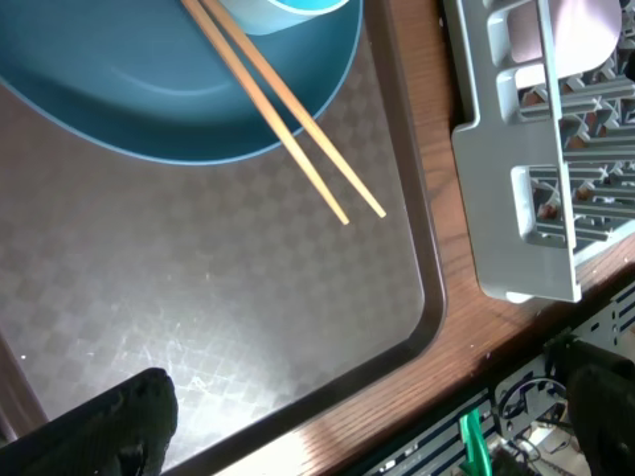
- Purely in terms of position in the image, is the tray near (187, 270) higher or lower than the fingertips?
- Higher
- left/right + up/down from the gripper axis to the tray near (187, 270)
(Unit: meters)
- Left by 0.115 meters / down by 0.067 meters
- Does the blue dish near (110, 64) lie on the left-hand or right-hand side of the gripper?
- Left
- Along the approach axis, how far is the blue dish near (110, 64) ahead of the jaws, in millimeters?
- 184 millimeters
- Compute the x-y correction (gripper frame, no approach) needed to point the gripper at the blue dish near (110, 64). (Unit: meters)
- Left by 0.143 meters / up by 0.055 meters
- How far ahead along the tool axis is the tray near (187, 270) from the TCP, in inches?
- 6.5 inches
